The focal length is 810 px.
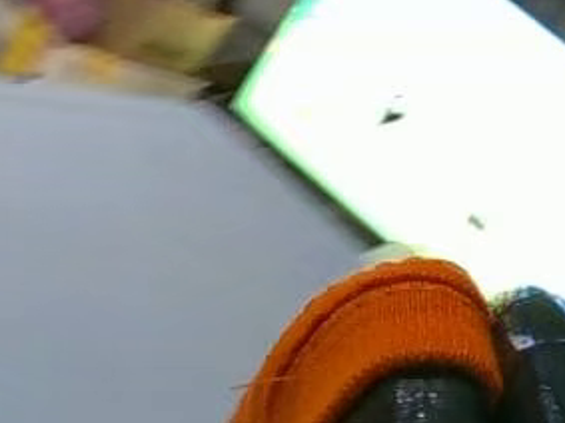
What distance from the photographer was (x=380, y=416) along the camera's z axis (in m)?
0.064

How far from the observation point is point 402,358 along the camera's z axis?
0.225 ft

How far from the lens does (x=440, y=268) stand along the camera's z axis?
8.4 centimetres

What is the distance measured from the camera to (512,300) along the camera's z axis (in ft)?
0.271

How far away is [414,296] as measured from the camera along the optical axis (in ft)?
0.258

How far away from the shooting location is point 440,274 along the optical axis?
0.269 feet

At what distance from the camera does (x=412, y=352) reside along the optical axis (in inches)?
2.72

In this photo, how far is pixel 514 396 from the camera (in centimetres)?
6.6

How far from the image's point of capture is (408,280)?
8.2cm
